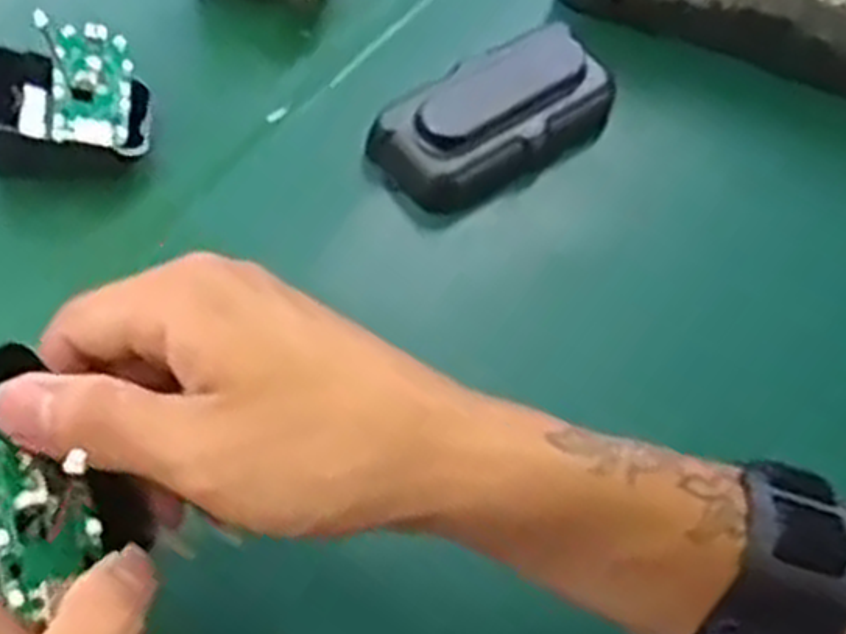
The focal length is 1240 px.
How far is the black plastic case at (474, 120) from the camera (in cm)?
51.5
